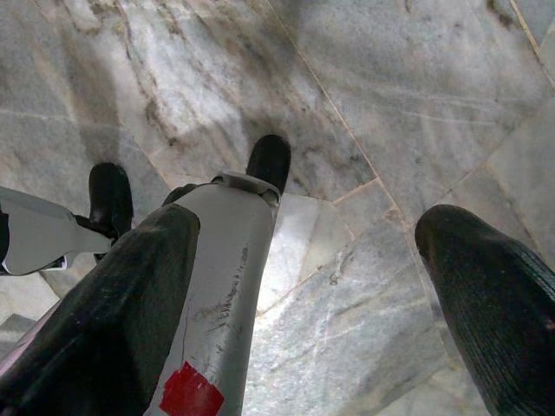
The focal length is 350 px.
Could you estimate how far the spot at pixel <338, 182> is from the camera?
About 636 mm
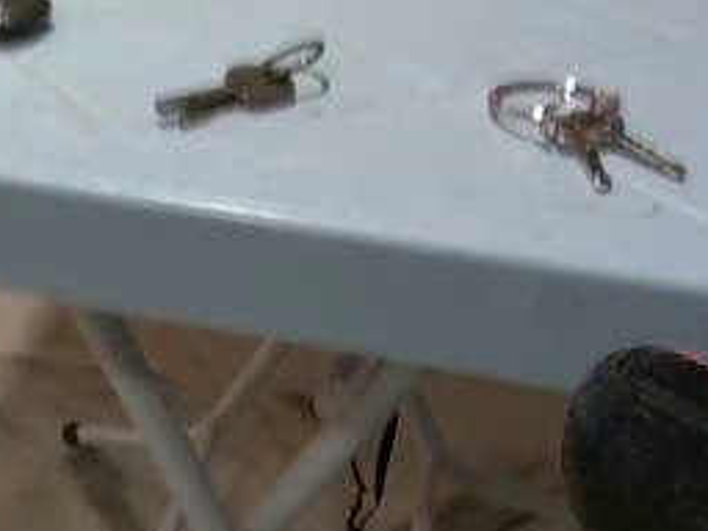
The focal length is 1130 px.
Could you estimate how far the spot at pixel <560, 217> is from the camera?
About 335 mm
